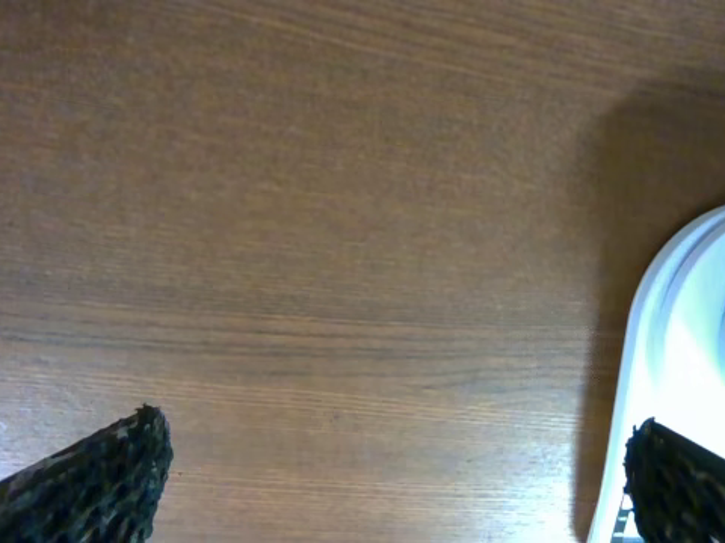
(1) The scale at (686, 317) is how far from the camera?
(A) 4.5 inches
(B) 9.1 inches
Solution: B
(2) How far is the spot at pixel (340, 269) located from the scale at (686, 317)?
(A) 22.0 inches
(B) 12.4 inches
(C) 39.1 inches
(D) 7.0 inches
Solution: D
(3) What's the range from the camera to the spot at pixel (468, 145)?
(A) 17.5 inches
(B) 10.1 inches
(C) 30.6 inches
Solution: B
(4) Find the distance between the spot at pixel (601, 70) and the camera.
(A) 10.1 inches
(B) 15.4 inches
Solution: A
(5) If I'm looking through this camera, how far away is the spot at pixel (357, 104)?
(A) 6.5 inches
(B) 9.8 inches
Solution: B
